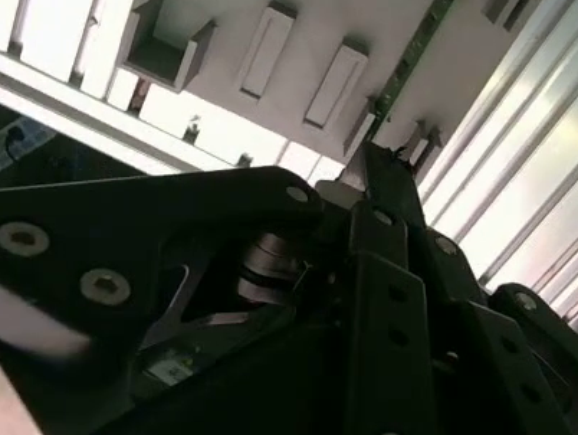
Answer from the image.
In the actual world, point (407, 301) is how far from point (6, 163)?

~147.1 cm

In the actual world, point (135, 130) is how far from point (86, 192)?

~31.4 cm

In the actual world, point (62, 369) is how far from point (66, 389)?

~0.3 cm

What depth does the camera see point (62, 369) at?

The camera is 7.1 cm from point (62, 369).

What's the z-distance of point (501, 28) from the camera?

I'd say 31.8 cm.

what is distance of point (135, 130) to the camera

It's roughly 38.9 cm from the lens.

